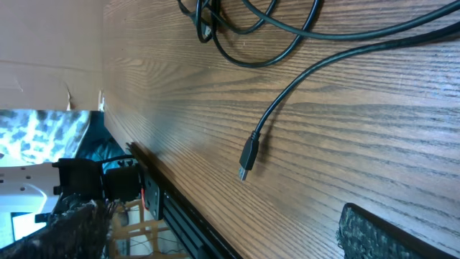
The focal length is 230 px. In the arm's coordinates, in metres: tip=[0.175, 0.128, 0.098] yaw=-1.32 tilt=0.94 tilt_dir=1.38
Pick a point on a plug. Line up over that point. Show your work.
Plug: pixel (251, 146)
Spot straight below the gripper: (350, 171)
Gap right in the image ≈ -0.083 m
Gap up in the image ≈ 0.009 m
Image right, in the arm's axes = (cos(yaw), sin(yaw)) = (cos(-1.32), sin(-1.32)) = (0.248, -0.969)
Image up, in the arm's axes = (-sin(yaw), cos(yaw)) = (0.969, 0.248)
Move = gap right × image right + gap up × image up = -0.083 × (0.248, -0.969) + 0.009 × (0.969, 0.248) = (-0.012, 0.083) m
Goal = tip + move = (0.175, 0.128) + (-0.012, 0.083) = (0.163, 0.211) m
Length of the move = √((-0.012)² + 0.083²) = 0.084 m
Lined up before the move (within 0.02 m)? 0.084 ≥ 0.02, so no
